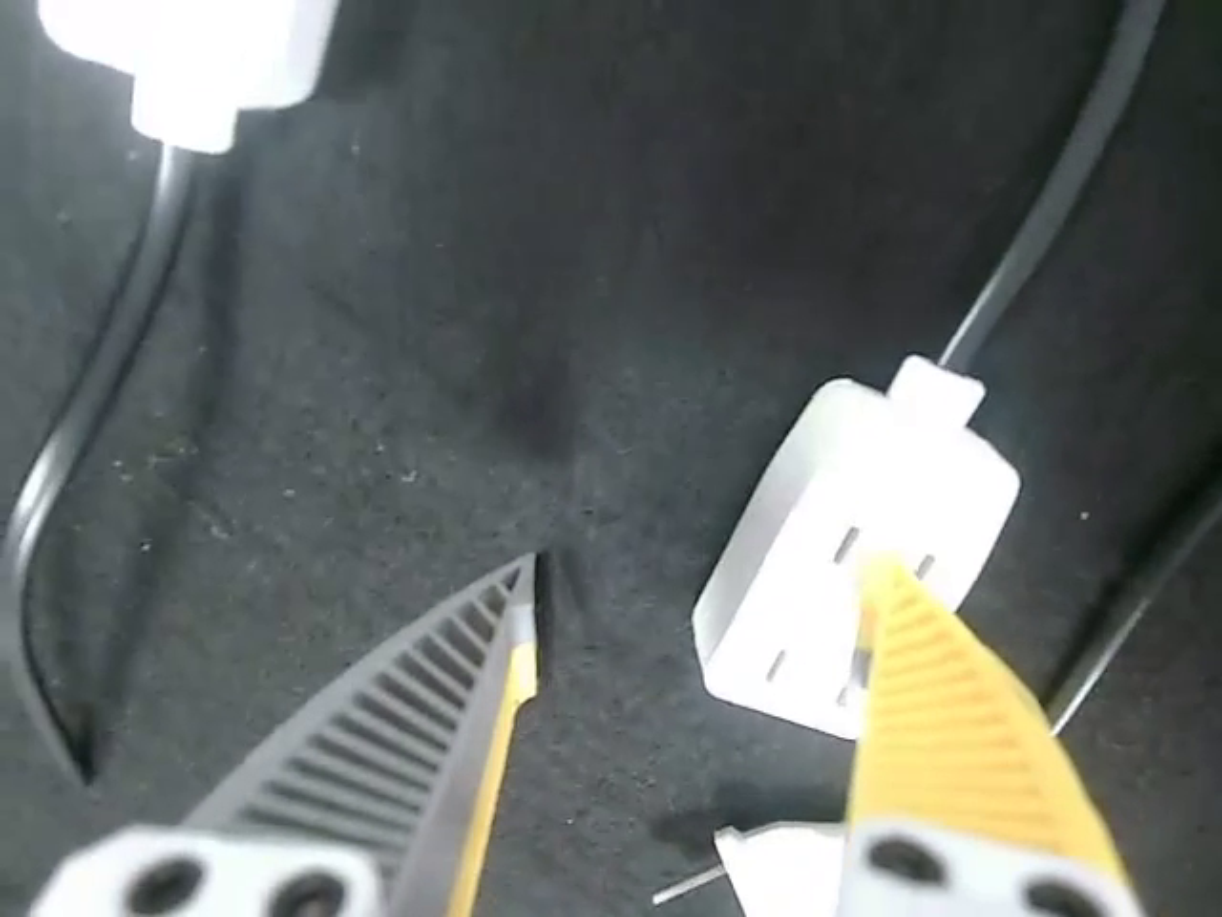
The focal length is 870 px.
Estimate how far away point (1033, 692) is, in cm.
13.7
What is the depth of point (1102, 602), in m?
0.129
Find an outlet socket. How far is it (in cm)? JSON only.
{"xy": [823, 537], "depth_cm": 11.5}
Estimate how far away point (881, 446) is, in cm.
11.1
